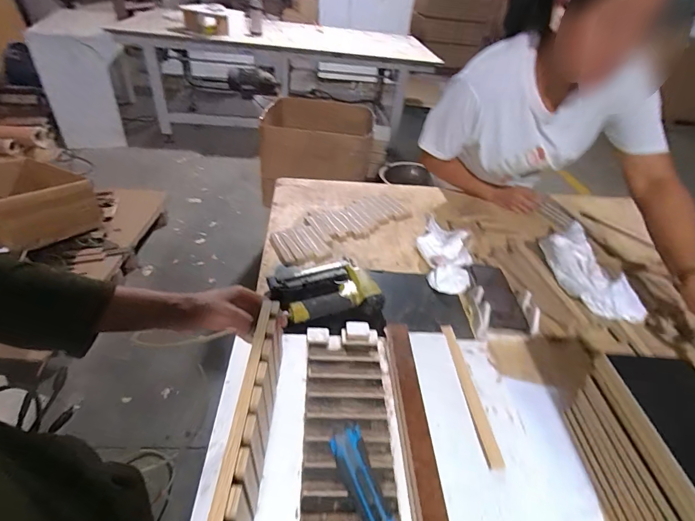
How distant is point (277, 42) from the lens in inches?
98.15

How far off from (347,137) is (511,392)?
3.963 ft

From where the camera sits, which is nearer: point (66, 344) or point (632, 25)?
point (66, 344)

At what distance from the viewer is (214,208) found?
2.322 meters

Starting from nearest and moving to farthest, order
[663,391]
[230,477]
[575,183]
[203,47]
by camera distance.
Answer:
1. [230,477]
2. [663,391]
3. [575,183]
4. [203,47]

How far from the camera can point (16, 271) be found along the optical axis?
0.353 meters

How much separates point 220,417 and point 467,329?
45.9 centimetres

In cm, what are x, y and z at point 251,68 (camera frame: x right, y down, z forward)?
(-65.7, -131.9, 251.7)

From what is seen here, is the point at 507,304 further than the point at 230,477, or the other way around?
the point at 507,304

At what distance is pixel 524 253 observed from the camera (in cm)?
86.7

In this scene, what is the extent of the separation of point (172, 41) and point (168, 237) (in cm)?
130.9

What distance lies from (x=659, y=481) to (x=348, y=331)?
41.7cm

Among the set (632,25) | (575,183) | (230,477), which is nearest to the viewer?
(230,477)

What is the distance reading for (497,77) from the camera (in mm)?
812

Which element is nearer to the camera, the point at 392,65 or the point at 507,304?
the point at 507,304

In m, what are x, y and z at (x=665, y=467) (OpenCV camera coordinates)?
(0.355, 0.232, 0.409)

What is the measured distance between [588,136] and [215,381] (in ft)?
4.637

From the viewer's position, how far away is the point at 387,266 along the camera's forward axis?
800 mm

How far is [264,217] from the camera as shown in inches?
91.97

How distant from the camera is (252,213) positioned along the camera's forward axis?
7.666 ft

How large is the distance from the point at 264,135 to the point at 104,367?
1.095 m

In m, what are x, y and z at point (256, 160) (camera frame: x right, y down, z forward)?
(-0.660, -0.724, 2.646)

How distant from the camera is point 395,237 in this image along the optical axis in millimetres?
900
